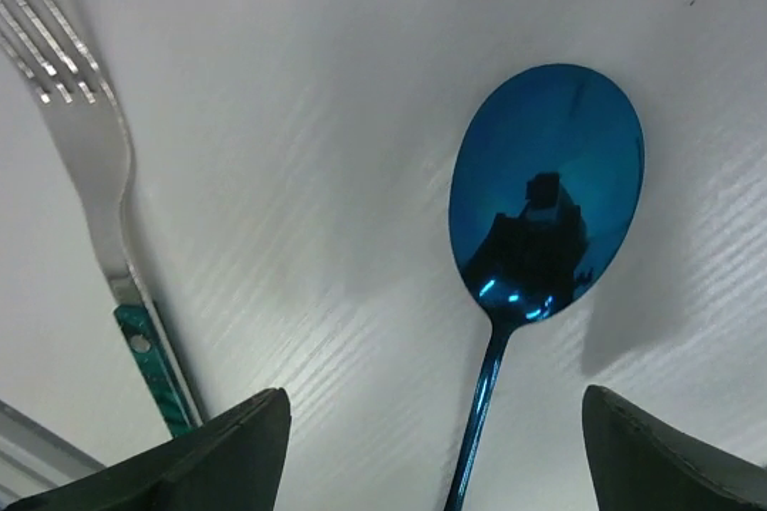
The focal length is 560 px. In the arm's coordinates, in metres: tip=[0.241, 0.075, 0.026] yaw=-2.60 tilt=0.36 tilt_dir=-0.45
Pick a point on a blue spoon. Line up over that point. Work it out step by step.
Blue spoon: pixel (537, 231)
Spot straight below the gripper: (446, 365)
Gap right in the image: about 0.024 m
Gap up in the image: about 0.049 m
Image right, in the arm's axes = (cos(yaw), sin(yaw)) = (cos(-2.60), sin(-2.60)) = (-0.857, -0.516)
Image up, in the arm's axes = (-sin(yaw), cos(yaw)) = (0.516, -0.857)
Move = gap right * image right + gap up * image up = 0.024 * (-0.857, -0.516) + 0.049 * (0.516, -0.857) = (0.005, -0.054) m
Target = tip + move = (0.241, 0.075) + (0.005, -0.054) = (0.246, 0.021) m
Distance to move = sqrt(0.005^2 + (-0.054)^2) = 0.054 m
Lined up before moving (within 0.02 m)? 0.054 >= 0.02, so no
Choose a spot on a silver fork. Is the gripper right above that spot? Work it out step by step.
Silver fork: pixel (103, 188)
Spot straight below the gripper: (446, 365)
Gap right in the image: about -0.099 m
Gap up in the image: about 0.048 m
Image right, in the arm's axes = (cos(yaw), sin(yaw)) = (cos(-2.60), sin(-2.60)) = (-0.857, -0.516)
Image up, in the arm's axes = (-sin(yaw), cos(yaw)) = (0.516, -0.857)
Move = gap right * image right + gap up * image up = -0.099 * (-0.857, -0.516) + 0.048 * (0.516, -0.857) = (0.110, 0.010) m
Target = tip + move = (0.241, 0.075) + (0.110, 0.010) = (0.351, 0.085) m
Distance to move = sqrt(0.110^2 + 0.010^2) = 0.110 m
Lined up (within 0.02 m)? 0.110 >= 0.02, so no
